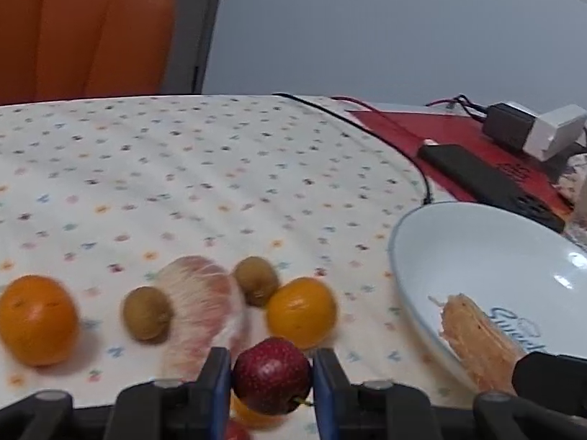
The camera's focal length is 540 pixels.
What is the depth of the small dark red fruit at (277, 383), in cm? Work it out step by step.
Actual size ≈ 2.1 cm
Endpoints: (245, 351), (299, 405)
Apparent size = √((299 − 245)² + (405 − 351)²) = 76 px
Distance from the camera = focal length × actual size ÷ apparent size = 540 × 2.1 ÷ 76 = 14.9 cm
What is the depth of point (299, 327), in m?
0.268
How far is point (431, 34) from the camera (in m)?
1.074
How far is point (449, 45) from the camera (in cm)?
103.7
